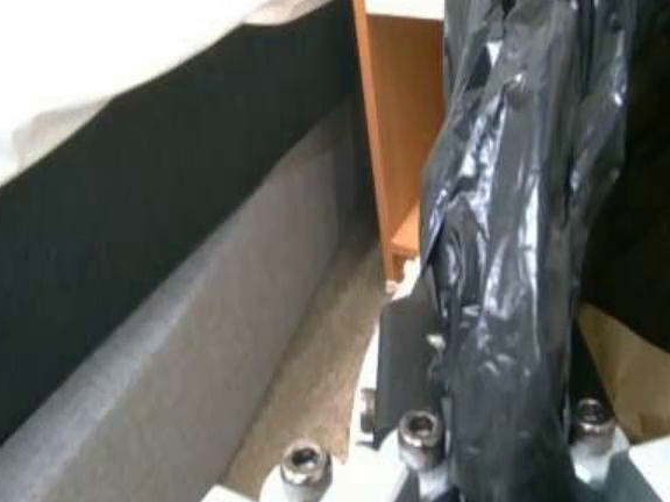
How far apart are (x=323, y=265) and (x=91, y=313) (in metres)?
0.314

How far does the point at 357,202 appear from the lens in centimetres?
72.6

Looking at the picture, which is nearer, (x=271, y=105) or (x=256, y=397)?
(x=271, y=105)

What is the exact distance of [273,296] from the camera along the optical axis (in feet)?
1.952

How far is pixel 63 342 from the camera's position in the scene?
401 mm

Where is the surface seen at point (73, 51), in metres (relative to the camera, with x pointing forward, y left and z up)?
(0.352, 0.152, 0.088)

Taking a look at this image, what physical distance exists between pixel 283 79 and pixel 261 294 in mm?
159

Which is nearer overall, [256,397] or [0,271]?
[0,271]

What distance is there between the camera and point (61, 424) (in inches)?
15.78

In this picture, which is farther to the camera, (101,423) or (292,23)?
(292,23)

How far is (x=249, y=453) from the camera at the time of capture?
23.01 inches

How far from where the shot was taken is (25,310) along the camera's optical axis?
369 millimetres

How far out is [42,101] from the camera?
336 mm

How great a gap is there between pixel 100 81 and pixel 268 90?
0.173 m

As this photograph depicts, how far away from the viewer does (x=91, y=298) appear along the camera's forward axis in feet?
1.344

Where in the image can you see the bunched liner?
[508,219]

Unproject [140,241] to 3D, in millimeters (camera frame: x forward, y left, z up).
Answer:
(431, 141, 5)

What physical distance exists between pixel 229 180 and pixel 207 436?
18.0 centimetres
